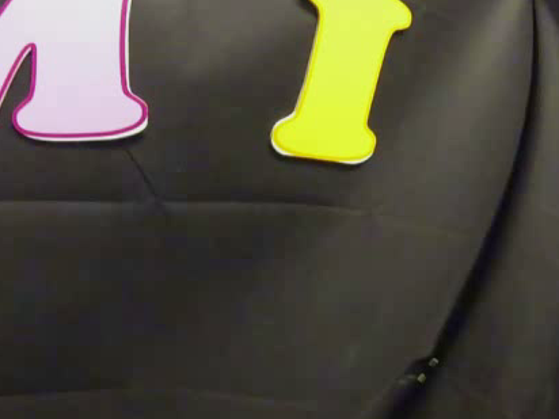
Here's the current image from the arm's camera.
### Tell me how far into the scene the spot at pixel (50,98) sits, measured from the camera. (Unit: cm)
44.5 centimetres

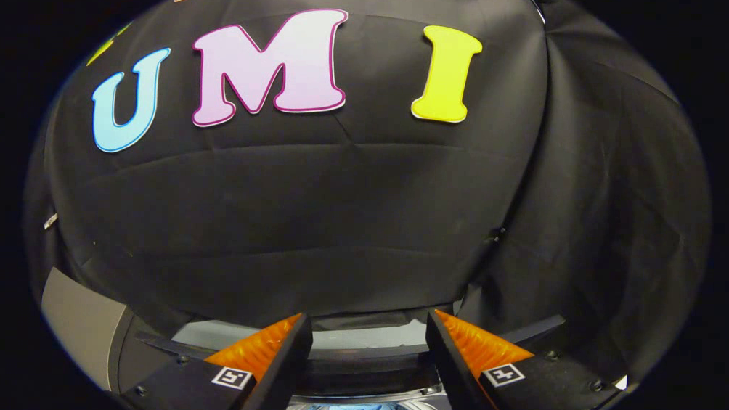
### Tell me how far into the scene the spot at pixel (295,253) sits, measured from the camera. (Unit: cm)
65.1 centimetres

